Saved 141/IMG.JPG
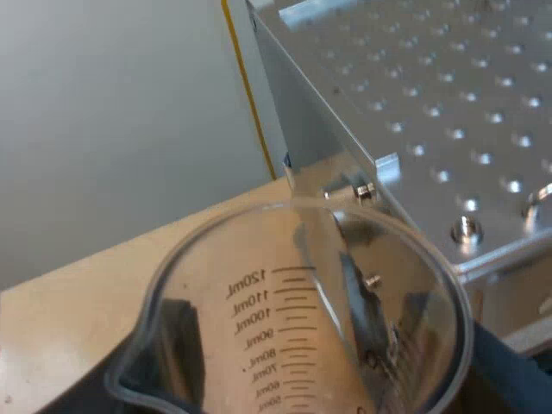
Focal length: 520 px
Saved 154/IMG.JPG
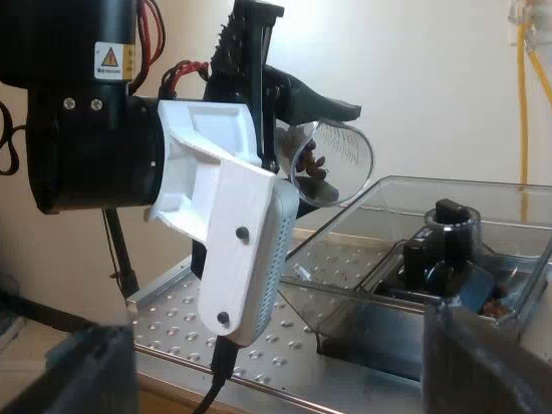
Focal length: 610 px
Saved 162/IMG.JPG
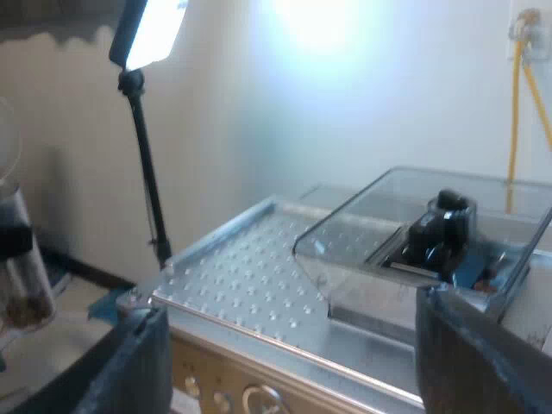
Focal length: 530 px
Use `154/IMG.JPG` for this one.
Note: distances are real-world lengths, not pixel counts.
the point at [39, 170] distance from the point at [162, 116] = 2.5 inches
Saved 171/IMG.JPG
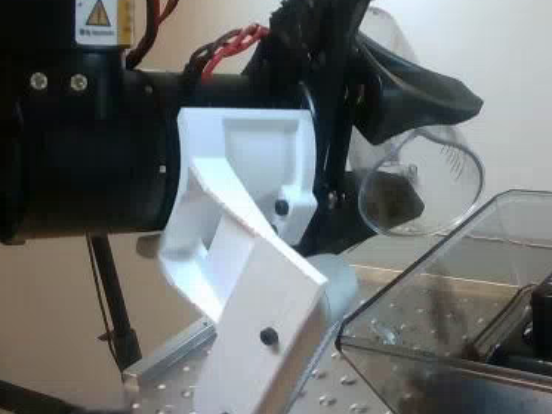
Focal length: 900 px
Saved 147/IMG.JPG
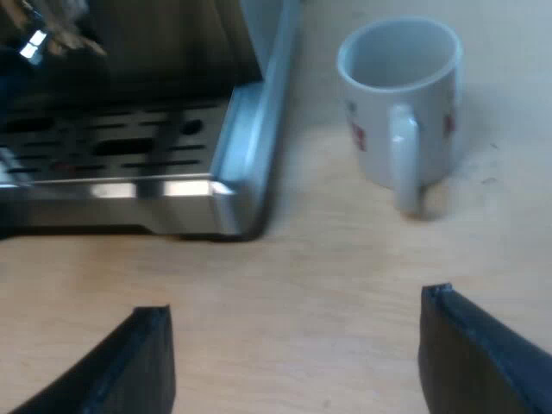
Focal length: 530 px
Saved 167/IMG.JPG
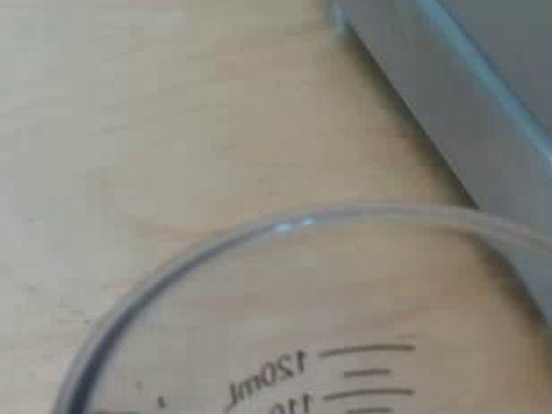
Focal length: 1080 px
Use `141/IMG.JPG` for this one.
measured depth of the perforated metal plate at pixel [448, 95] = 9.8 inches
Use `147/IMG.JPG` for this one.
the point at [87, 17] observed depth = 14.5 inches
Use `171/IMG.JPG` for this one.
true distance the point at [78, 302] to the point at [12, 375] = 20.8 inches
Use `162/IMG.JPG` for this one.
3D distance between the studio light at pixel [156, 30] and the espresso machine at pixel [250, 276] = 30.9 inches
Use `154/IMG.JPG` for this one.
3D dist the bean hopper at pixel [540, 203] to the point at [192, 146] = 10.2 inches
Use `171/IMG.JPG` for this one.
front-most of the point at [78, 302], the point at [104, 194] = the point at [104, 194]
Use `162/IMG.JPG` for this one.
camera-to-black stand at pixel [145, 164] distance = 54.3 inches
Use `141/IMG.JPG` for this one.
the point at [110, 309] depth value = 24.2 inches
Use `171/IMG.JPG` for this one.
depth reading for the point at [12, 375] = 103.5 inches
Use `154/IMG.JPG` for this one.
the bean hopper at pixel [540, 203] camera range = 16.6 inches
